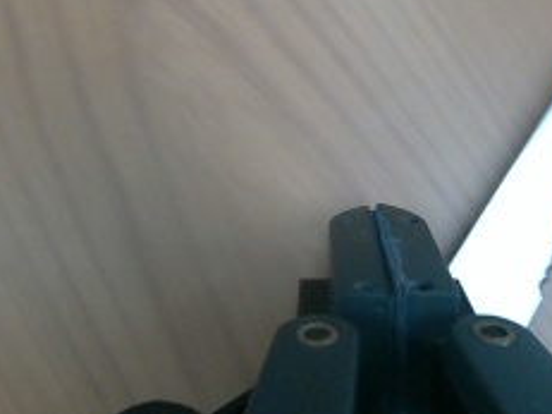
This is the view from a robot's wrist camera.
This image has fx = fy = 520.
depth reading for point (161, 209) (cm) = 11.9
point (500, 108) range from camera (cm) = 11.2
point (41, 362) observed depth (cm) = 11.8
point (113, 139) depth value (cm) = 12.2
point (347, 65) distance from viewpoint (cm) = 11.8
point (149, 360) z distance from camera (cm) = 11.5
